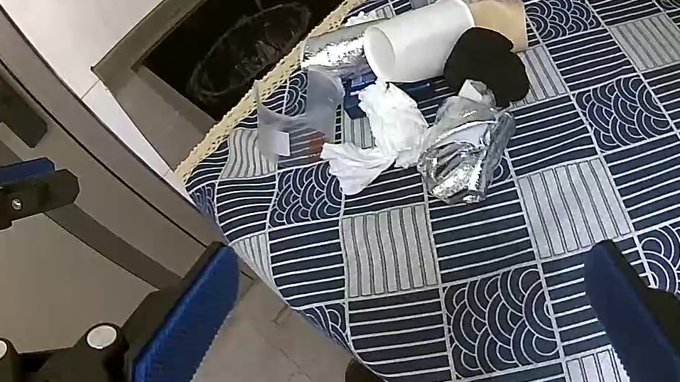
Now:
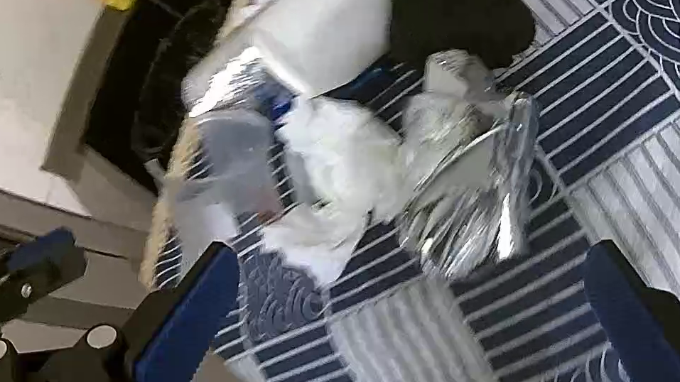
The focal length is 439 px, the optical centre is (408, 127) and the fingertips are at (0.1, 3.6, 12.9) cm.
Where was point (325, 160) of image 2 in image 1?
[383, 119]
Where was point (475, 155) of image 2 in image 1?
[476, 129]
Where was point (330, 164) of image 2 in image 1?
[386, 122]
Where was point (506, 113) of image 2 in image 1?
[498, 117]
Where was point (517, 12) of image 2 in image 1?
[522, 78]
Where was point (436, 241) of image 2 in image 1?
[439, 164]
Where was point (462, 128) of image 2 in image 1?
[474, 116]
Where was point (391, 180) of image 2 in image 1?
[417, 143]
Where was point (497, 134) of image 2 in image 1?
[490, 124]
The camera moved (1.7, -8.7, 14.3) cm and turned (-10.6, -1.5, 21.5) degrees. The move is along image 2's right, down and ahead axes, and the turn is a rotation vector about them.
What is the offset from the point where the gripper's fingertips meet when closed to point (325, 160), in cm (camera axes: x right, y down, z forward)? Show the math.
Match in image 1: (383, 119)
Lens distortion: small
Without the rotation = (383, 119) rotated by (10.6, 1.5, -21.5) degrees = (377, 46)
Shift in y = 46 - 160 = -114 px
Pixels from centre = 46 - 127 = -81 px
Depth = (focal length * move down - pixels from centre * move ahead) / shift = (439 * (-8.7) - (-81) * 14.3) / (-114) = (-3819.3 - (-1158.3)) / (-114) = -2661 / (-114) = 23.3 cm
Right of the camera = (x - centre x) * depth / focal length = (325 - 408) * 23.3 / 439 = -4.4 cm
Down from the camera = (y - centre y) * depth / focal length = (160 - 127) * 23.3 / 439 = 1.8 cm
From the fingertips = (right, down, depth) - fingertips = (-4.4, 1.8, 23.3) - (0.1, 3.6, 12.9) = (-4.5, -1.8, 10.4) cm
Between the fingers? no
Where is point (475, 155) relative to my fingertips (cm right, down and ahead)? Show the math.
Match in image 1: (476, 129)
Lens distortion: small
Without the rotation = (476, 129) rotated by (10.6, 1.5, -21.5) degrees = (470, 20)
Shift in y = 20 - 155 = -135 px
Pixels from centre = 20 - 127 = -107 px
Depth = (focal length * move down - pixels from centre * move ahead) / shift = (439 * (-8.7) - (-107) * 14.3) / (-135) = (-3819.3 - (-1530.1)) / (-135) = -2289.2 / (-135) = 17.0 cm
Right of the camera = (x - centre x) * depth / focal length = (475 - 408) * 17.0 / 439 = 2.6 cm
Down from the camera = (y - centre y) * depth / focal length = (155 - 127) * 17.0 / 439 = 1.1 cm
From the fingertips = (right, down, depth) - fingertips = (2.6, 1.1, 17.0) - (0.1, 3.6, 12.9) = (2.5, -2.5, 4.1) cm
Between the fingers? no
